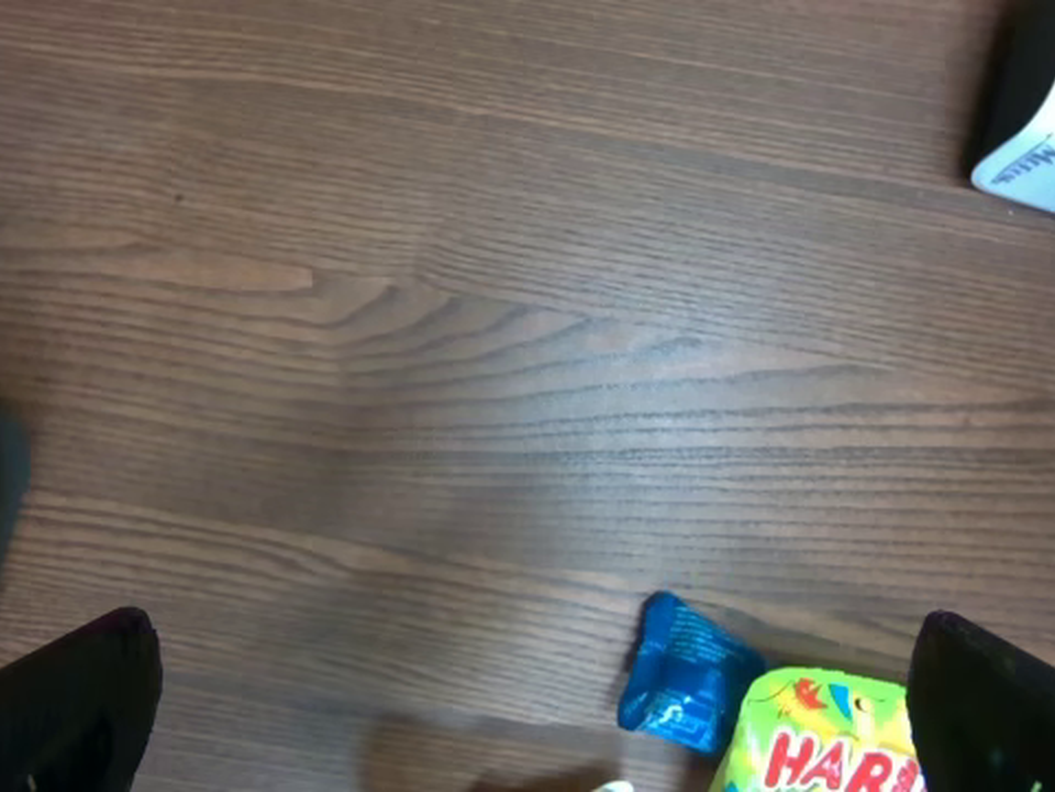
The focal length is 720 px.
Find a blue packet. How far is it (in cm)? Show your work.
Pixel: (695, 669)
Endpoints: (673, 741), (709, 623)
Size in the image = sqrt((709 - 673)**2 + (741 - 623)**2) = 123 px
Physical size ~ 5.2 cm
Depth = focal length * physical size / size in the image = 720 * 5.2 / 123 = 30.4 cm
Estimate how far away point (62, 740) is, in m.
0.077
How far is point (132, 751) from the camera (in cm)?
9.0
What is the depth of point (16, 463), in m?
0.328
